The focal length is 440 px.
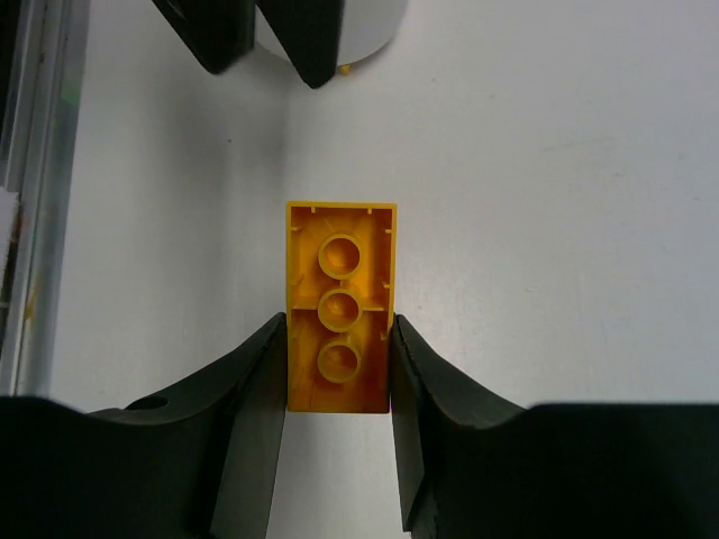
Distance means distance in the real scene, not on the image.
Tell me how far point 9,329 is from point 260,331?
0.968ft

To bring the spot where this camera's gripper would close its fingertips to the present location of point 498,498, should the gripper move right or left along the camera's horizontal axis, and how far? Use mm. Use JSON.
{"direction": "right", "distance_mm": 21}

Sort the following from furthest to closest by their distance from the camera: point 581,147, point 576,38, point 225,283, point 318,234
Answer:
point 576,38
point 581,147
point 225,283
point 318,234

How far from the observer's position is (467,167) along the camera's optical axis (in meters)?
0.356

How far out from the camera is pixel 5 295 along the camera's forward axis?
0.323 metres

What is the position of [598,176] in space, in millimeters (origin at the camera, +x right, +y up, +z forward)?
(196, 82, 359)

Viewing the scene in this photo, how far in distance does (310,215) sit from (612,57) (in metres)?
0.389

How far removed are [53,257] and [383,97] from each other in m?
0.291

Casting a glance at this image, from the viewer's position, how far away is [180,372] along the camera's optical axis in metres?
0.312

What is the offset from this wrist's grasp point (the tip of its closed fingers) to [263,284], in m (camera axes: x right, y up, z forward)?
(-0.066, 0.010, 0.179)

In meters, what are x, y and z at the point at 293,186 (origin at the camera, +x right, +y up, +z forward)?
(-0.052, 0.070, 0.347)

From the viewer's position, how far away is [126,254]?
331mm

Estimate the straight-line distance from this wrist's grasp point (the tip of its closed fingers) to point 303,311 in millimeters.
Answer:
18

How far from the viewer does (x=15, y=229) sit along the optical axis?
0.335m

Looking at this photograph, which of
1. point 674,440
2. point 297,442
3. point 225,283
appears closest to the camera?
point 674,440

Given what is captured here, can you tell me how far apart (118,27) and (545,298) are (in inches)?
16.63

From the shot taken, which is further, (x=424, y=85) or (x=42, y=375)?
(x=424, y=85)

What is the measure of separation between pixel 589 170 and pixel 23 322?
45.5 centimetres

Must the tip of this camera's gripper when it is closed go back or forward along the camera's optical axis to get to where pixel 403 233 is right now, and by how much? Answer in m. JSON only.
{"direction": "forward", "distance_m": 0.192}

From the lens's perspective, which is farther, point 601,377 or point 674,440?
point 601,377

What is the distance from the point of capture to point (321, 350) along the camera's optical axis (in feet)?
0.432

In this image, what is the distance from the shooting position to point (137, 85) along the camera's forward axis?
364 millimetres

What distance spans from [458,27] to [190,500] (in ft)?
1.404

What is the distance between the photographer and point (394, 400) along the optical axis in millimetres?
123

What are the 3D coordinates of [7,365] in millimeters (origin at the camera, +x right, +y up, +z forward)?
(-250, -63, 308)

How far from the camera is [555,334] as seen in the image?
327mm

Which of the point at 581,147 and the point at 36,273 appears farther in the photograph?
the point at 581,147
